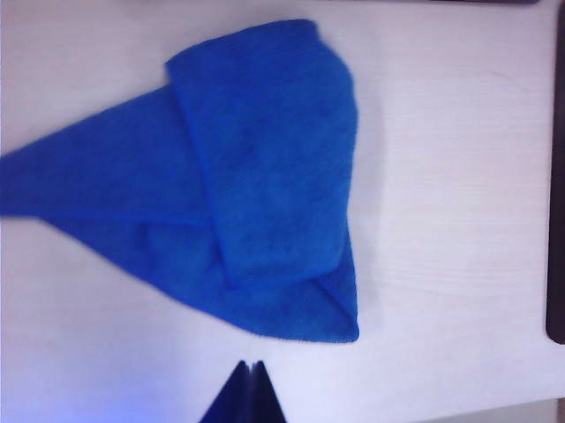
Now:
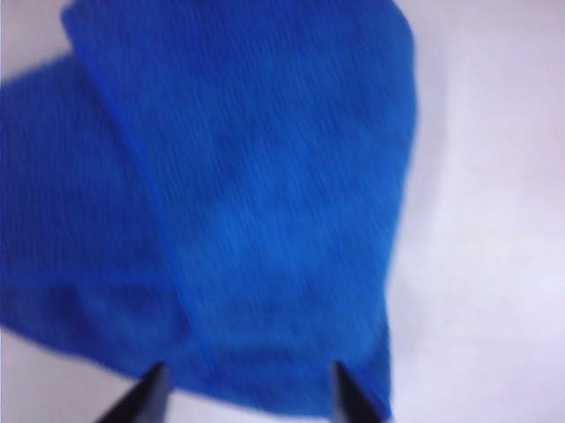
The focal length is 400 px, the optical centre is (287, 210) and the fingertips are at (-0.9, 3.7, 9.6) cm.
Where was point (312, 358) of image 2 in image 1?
[297, 270]
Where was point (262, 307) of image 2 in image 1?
[264, 235]
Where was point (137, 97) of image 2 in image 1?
[200, 109]
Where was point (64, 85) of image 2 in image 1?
[160, 102]
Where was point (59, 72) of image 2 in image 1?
[158, 95]
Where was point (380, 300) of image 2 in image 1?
[341, 231]
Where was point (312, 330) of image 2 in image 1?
[296, 250]
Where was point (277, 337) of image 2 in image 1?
[273, 256]
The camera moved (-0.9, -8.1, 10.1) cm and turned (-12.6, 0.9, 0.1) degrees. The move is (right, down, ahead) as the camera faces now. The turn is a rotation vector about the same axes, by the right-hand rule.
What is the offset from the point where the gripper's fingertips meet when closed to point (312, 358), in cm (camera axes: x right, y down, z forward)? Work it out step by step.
Same point in image 1: (297, 270)
Lens distortion: small
With the camera's turn undone = (297, 270) rotated by (12.6, -0.9, -0.1) degrees = (291, 182)
Disparity in y = 182 - 358 = -176 px
Pixels from centre = 182 - 210 = -28 px
Depth = (focal length * move down - pixels from centre * move ahead) / disparity = (400 * (-8.1) - (-28) * 10.1) / (-176) = (-3240 - (-282.8)) / (-176) = -2957.2 / (-176) = 16.8 cm
Right of the camera = (x - centre x) * depth / focal length = (312 - 287) * 16.8 / 400 = 1.1 cm
Down from the camera = (y - centre y) * depth / focal length = (358 - 210) * 16.8 / 400 = 6.2 cm
Offset = (right, down, depth) - fingertips = (1.1, 6.2, 16.8) - (-0.9, 3.7, 9.6) = (2.0, 2.5, 7.2) cm
If I closed now, would that point be between the fingertips? no
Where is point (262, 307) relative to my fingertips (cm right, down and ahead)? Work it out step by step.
Same point in image 1: (264, 235)
Lens distortion: small
With the camera's turn undone = (264, 235) rotated by (12.6, -0.9, -0.1) degrees = (257, 147)
Disparity in y = 147 - 307 = -160 px
Pixels from centre = 147 - 210 = -63 px
Depth = (focal length * move down - pixels from centre * move ahead) / disparity = (400 * (-8.1) - (-63) * 10.1) / (-160) = (-3240 - (-636.3)) / (-160) = -2603.7 / (-160) = 16.3 cm
Right of the camera = (x - centre x) * depth / focal length = (262 - 287) * 16.3 / 400 = -1.0 cm
Down from the camera = (y - centre y) * depth / focal length = (307 - 210) * 16.3 / 400 = 4.0 cm
Offset = (right, down, depth) - fingertips = (-1.0, 4.0, 16.3) - (-0.9, 3.7, 9.6) = (-0.1, 0.3, 6.7) cm
If I closed now, would that point be between the fingertips? no
